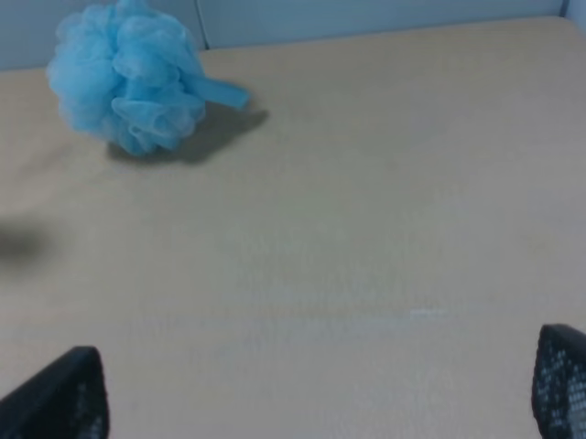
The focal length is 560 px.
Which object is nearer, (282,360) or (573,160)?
(282,360)

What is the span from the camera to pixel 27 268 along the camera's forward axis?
470 mm

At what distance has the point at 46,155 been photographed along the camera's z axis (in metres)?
0.576

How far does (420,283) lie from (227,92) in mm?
276

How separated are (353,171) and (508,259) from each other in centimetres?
16.2

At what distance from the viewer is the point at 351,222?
0.483 m

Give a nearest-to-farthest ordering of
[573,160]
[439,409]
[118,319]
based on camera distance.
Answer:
[439,409]
[118,319]
[573,160]

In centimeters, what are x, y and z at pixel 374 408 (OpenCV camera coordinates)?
(5.2, 12.2, 36.4)

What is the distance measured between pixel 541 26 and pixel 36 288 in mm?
638

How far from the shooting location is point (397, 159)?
53.9 cm

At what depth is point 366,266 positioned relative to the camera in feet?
1.467

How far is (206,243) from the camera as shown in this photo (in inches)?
18.74

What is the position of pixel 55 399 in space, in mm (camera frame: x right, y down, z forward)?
(-36, 27, 85)

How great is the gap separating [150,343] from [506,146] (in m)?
0.374

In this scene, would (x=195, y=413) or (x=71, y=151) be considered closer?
(x=195, y=413)

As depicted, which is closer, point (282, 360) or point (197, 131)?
point (282, 360)

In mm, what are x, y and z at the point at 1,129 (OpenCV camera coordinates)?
(-319, -99, 611)

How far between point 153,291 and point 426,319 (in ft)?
0.695

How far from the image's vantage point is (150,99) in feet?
1.701

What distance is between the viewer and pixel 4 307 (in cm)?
44.3

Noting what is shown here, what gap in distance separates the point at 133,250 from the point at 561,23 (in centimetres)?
58.4

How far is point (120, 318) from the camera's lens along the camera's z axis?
0.429m

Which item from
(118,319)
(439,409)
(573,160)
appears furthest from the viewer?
(573,160)
